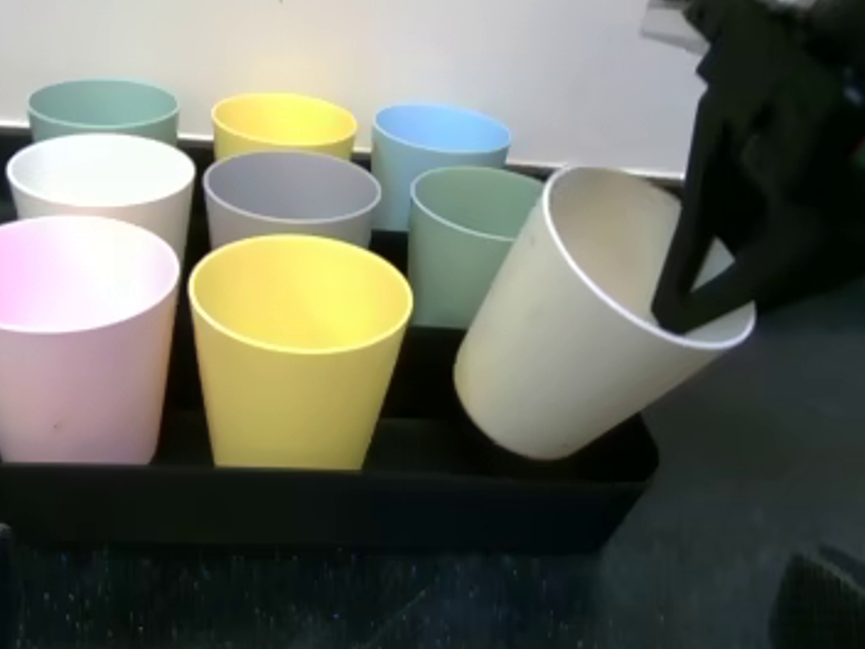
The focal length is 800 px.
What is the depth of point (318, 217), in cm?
34.6
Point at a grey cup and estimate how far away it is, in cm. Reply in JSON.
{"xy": [291, 197], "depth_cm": 34.4}
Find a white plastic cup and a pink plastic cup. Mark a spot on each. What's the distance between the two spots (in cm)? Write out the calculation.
White plastic cup: pixel (568, 347), depth ≈ 23.5 cm
Pink plastic cup: pixel (65, 335), depth ≈ 22.9 cm
Difference in the image plane ≈ 14.7 cm
Depth difference = 23.5 − 22.9 = 0.6 cm
Total distance = √(difference in the image plane² + depth difference²) = √(14.7² + 0.6²) = 14.7 cm
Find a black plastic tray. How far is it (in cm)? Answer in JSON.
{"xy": [276, 495], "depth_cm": 26.2}
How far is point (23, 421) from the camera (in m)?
0.252
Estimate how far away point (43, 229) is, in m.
0.271
